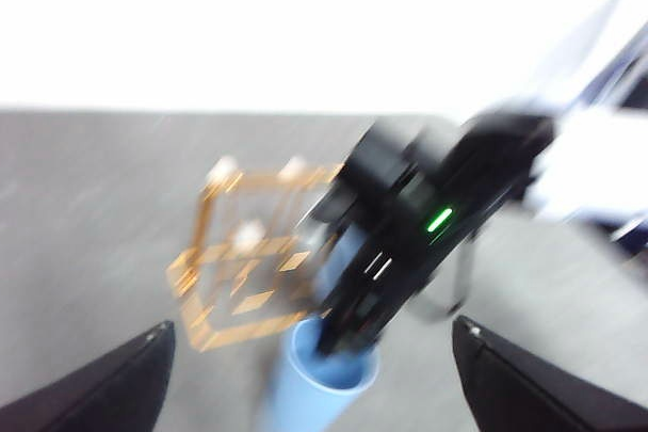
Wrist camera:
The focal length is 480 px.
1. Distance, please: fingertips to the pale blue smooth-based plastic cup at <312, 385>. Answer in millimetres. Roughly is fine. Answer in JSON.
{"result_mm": 267}
